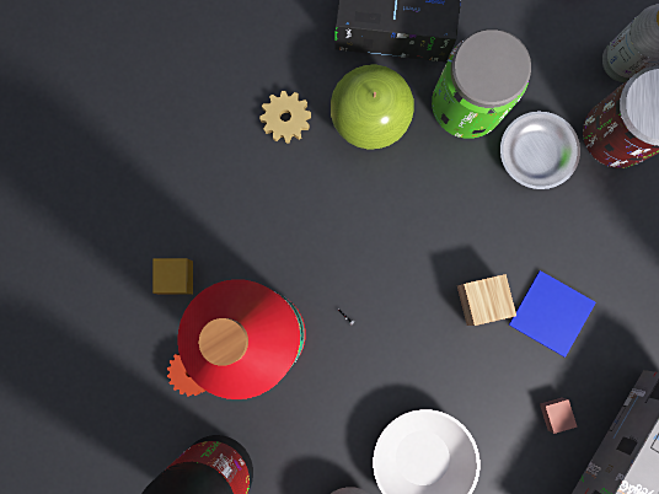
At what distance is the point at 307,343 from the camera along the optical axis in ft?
2.596

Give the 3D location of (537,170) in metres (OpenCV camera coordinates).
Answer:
(0.216, -0.080, 0.805)

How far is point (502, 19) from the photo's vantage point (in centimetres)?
82.5

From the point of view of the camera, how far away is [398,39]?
2.533 feet

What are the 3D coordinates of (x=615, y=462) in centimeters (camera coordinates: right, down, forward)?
(26.8, 20.2, 72.8)

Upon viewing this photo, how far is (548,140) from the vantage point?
0.808 m

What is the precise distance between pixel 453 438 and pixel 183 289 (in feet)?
1.012

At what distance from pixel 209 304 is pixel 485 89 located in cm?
32.7

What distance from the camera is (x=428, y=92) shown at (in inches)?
32.17

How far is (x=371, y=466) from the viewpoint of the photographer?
78.0 cm

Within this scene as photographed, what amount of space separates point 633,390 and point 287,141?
434 mm

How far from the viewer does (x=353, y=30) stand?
0.760m

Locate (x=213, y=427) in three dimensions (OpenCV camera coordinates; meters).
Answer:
(-0.120, 0.186, 0.783)

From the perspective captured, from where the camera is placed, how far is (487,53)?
2.281ft

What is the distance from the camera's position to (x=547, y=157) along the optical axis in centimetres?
80.6
